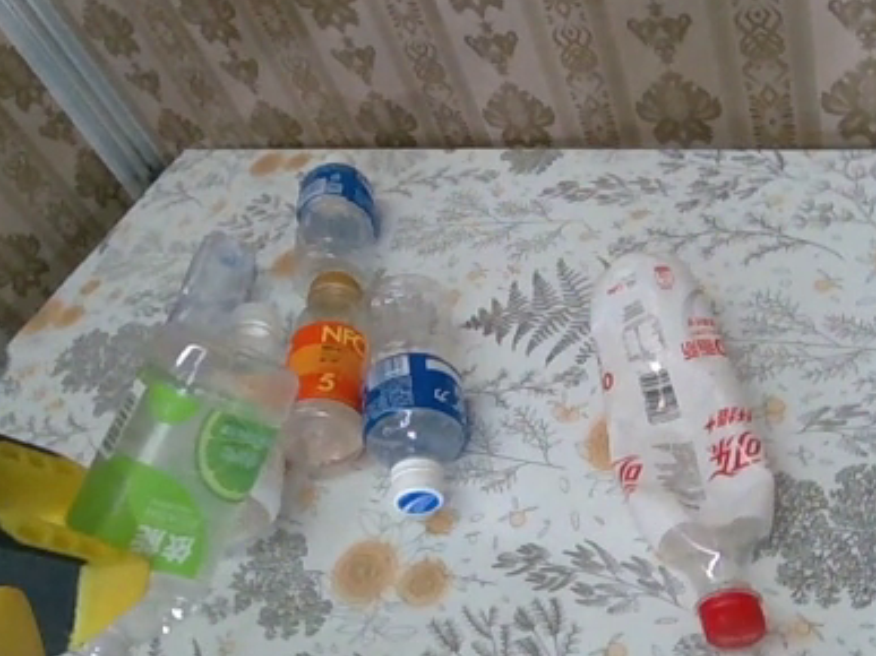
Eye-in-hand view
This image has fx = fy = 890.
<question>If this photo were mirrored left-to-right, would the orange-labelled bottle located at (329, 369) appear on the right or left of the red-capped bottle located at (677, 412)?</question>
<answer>right</answer>
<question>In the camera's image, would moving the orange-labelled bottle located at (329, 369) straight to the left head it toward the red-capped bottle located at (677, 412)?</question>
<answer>no</answer>
